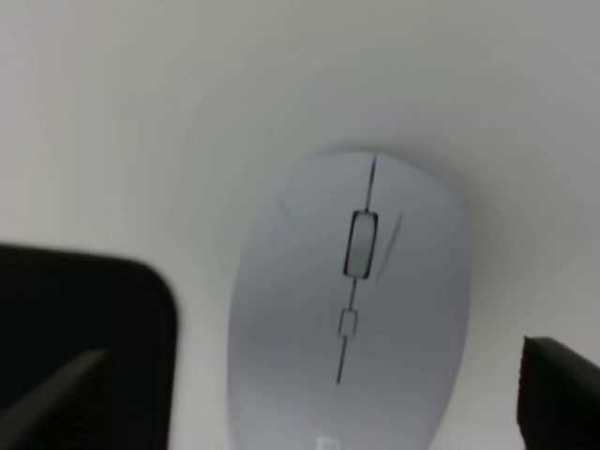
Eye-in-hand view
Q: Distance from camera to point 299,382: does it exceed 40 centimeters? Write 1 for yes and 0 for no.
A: 0
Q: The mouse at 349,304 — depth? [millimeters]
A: 158 millimeters
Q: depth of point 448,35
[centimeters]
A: 16 centimeters
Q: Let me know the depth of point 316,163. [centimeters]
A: 16 centimeters
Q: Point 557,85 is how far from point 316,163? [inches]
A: 3 inches
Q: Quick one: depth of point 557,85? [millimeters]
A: 158 millimeters
